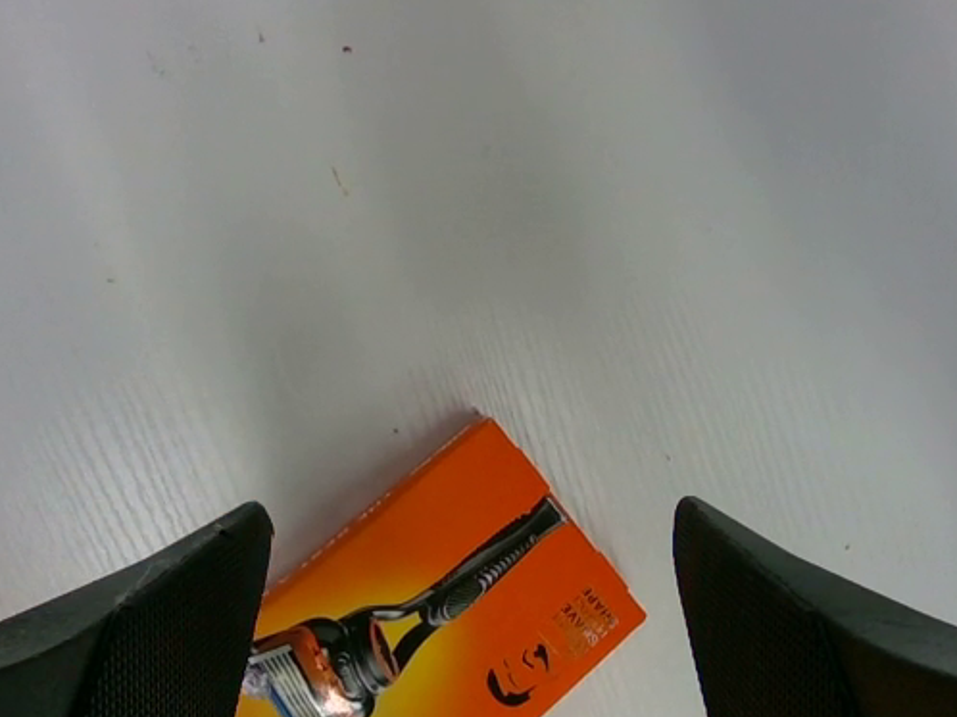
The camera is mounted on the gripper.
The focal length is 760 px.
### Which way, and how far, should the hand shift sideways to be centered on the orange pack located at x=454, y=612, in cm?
0.5 centimetres left

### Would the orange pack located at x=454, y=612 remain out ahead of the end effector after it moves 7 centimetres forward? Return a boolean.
false

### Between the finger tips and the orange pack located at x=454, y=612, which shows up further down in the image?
the orange pack located at x=454, y=612

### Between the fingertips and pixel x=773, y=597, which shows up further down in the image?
pixel x=773, y=597

